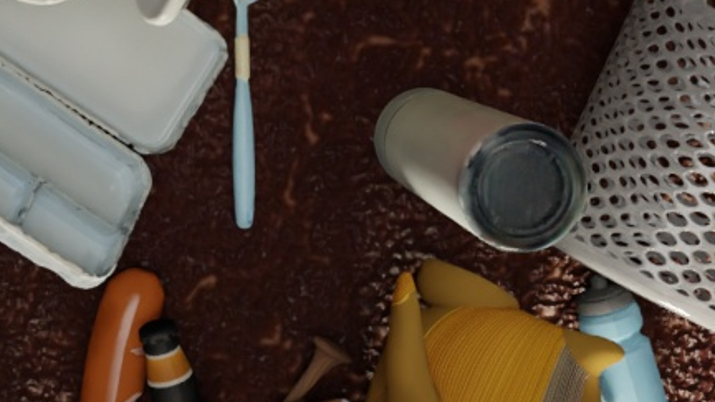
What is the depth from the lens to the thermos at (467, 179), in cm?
85.8
